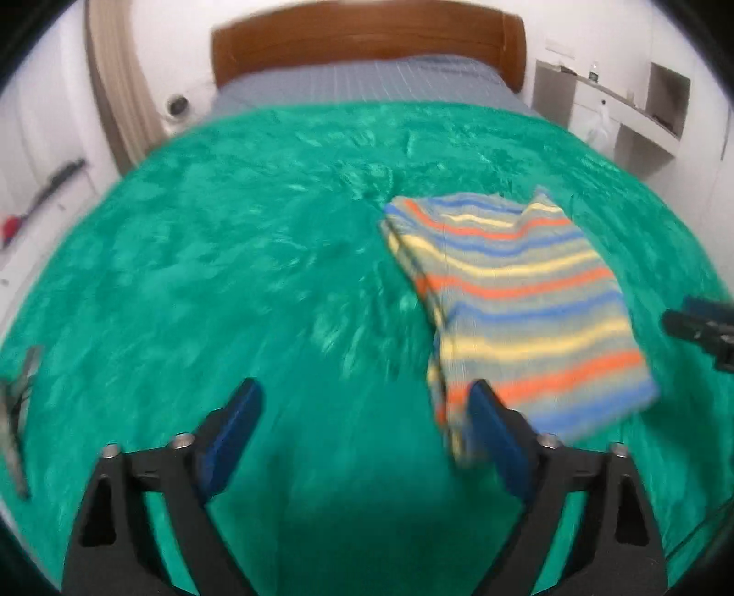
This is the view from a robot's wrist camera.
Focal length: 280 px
### What is the depth value of the surface at (533,377)? Use a full sentence.
The estimated depth of the surface at (533,377) from the camera is 13.0 cm.

### What is the depth value of the surface at (456,393)? Use a full sentence.
The estimated depth of the surface at (456,393) from the camera is 12.7 cm.

### What is the depth value of the surface at (443,243)? Use a full sentence.
The estimated depth of the surface at (443,243) from the camera is 20.5 cm.

### What is the depth value of the surface at (164,248)? Use a full sentence.
The estimated depth of the surface at (164,248) from the camera is 25.2 cm.

